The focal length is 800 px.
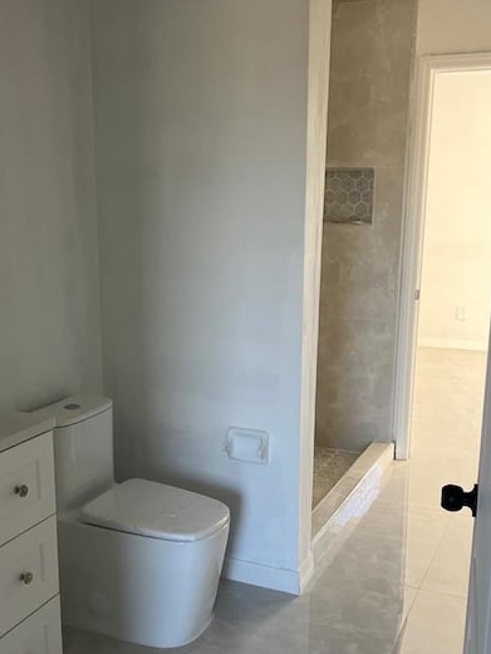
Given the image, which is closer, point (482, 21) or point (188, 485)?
point (188, 485)

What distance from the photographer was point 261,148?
272 cm

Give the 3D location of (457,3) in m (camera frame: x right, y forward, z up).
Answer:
(1.02, 4.00, 1.56)

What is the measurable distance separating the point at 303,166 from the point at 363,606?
157 cm

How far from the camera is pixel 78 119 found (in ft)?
9.53

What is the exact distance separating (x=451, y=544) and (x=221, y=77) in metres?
2.11

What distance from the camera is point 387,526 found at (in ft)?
11.7

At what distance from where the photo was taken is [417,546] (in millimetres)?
3361

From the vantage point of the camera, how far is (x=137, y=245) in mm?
2978

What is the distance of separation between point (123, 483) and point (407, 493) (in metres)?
1.74

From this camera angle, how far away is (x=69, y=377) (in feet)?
9.69

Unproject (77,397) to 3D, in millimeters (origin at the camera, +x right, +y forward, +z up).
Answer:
(-603, 2819, -252)

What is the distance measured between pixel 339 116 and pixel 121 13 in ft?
5.40

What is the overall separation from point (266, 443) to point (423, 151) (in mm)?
2042

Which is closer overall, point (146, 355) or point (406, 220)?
point (146, 355)

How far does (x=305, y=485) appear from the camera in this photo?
2.92 metres

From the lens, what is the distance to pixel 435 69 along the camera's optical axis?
4.08 meters

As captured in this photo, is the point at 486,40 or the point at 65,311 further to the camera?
the point at 486,40

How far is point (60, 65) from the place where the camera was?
2.79 meters

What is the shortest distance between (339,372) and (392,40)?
5.62ft

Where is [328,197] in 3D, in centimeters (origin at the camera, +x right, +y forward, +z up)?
(44, 428, 68)
